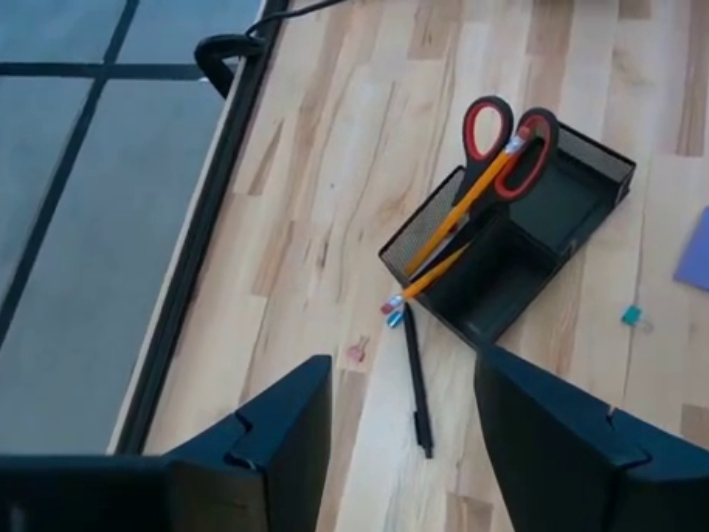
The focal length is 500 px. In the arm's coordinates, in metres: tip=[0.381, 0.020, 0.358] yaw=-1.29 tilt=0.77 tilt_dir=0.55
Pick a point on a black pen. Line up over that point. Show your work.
Black pen: pixel (422, 416)
Going straight down, the gripper lands at: (483, 458)
Offset right in the picture ≈ -0.051 m
Offset up in the picture ≈ 0.037 m
Picture right, in the arm's axes = (cos(yaw), sin(yaw)) = (cos(-1.29), sin(-1.29)) = (0.277, -0.961)
Picture up, in the arm's axes = (-sin(yaw), cos(yaw)) = (0.961, 0.277)
Move = offset right × picture right + offset up × picture up = -0.051 × (0.277, -0.961) + 0.037 × (0.961, 0.277) = (0.021, 0.059) m
Goal = tip + move = (0.381, 0.020) + (0.021, 0.059) = (0.402, 0.079) m
Length of the move = √(0.021² + 0.059²) = 0.063 m
Already lined up (within 0.02 m)? 0.063 ≥ 0.02, so no
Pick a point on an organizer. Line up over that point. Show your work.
Organizer: pixel (529, 238)
Going straight down, the gripper lands at: (483, 458)
Offset right in the picture ≈ 0.060 m
Offset up in the picture ≈ 0.182 m
Picture right, in the arm's axes = (cos(yaw), sin(yaw)) = (cos(-1.29), sin(-1.29)) = (0.277, -0.961)
Picture up, in the arm's axes = (-sin(yaw), cos(yaw)) = (0.961, 0.277)
Move = offset right × picture right + offset up × picture up = 0.060 × (0.277, -0.961) + 0.182 × (0.961, 0.277) = (0.192, -0.007) m
Goal = tip + move = (0.381, 0.020) + (0.192, -0.007) = (0.573, 0.013) m
Length of the move = √(0.192² + (-0.007)²) = 0.192 m
Already lined up (within 0.02 m)? 0.192 ≥ 0.02, so no
